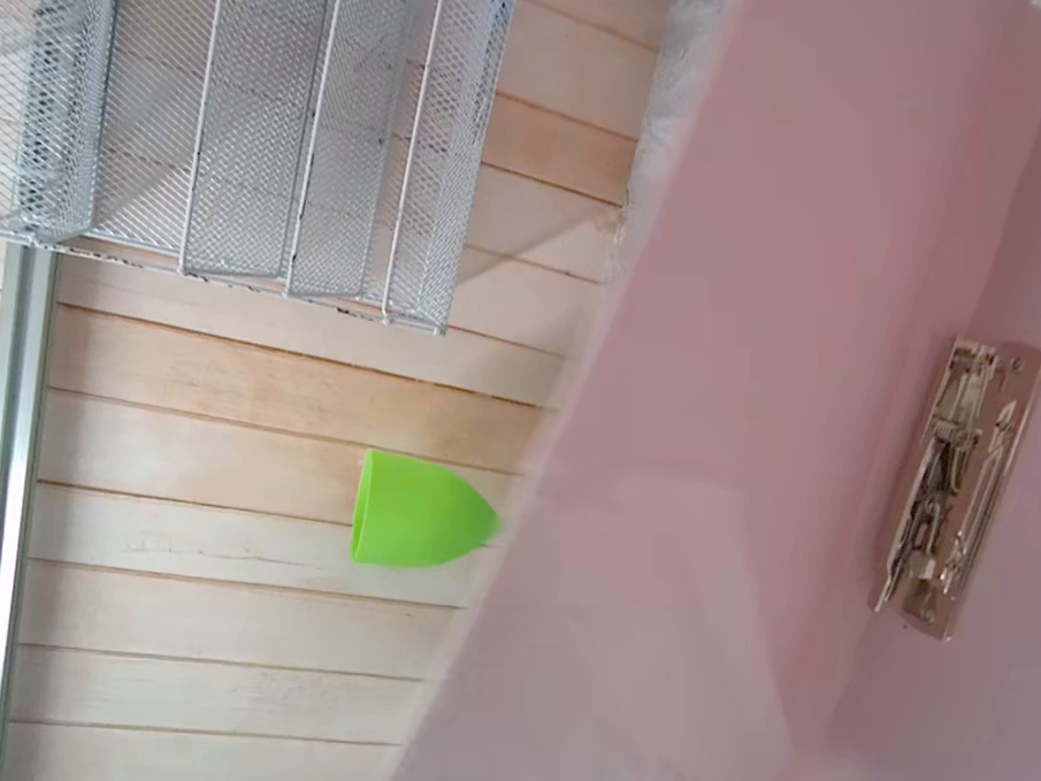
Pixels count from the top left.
What's the actual width across the metal clip? Use a full sentence.
The metal clip measures 3cm across.

Need to know how long the metal clip is before moving on. Use a full sentence.
Along its longest axis, the metal clip measures 10cm.

Depth to the metal clip, please. Use a full sentence.
The range from the camera to the metal clip is 26cm.

